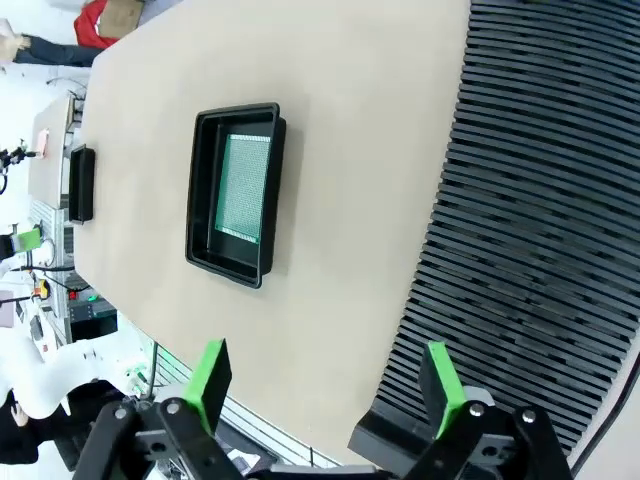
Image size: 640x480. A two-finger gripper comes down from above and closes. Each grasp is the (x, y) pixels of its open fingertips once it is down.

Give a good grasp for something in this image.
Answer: [[242, 139], [245, 94]]

